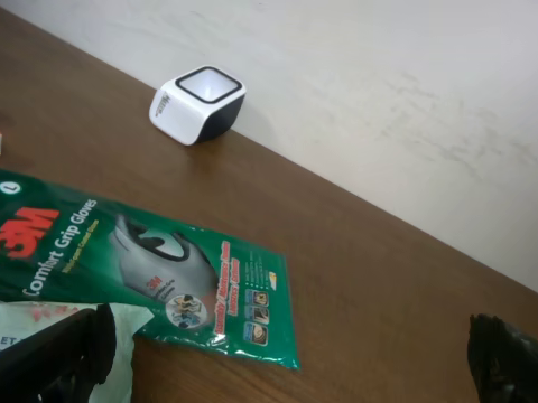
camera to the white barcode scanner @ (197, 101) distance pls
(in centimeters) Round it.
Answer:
51 cm
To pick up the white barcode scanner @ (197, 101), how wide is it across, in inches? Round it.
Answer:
5 in
